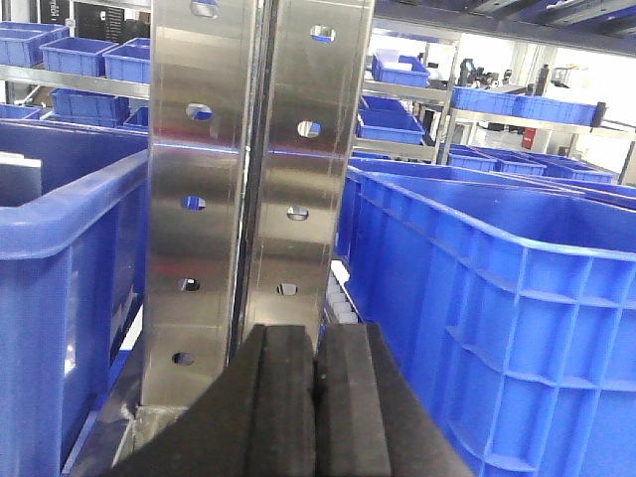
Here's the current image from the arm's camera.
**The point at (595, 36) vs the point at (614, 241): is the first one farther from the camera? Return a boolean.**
true

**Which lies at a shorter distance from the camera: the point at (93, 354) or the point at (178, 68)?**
It's the point at (178, 68).

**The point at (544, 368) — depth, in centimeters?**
It's roughly 28.0 centimetres from the lens.

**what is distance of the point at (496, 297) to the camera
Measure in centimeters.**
29.0 centimetres or so.

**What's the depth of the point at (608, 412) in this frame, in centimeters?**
Its depth is about 28.8 centimetres.

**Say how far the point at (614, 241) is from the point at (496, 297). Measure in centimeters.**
About 40.9 centimetres, straight-line.

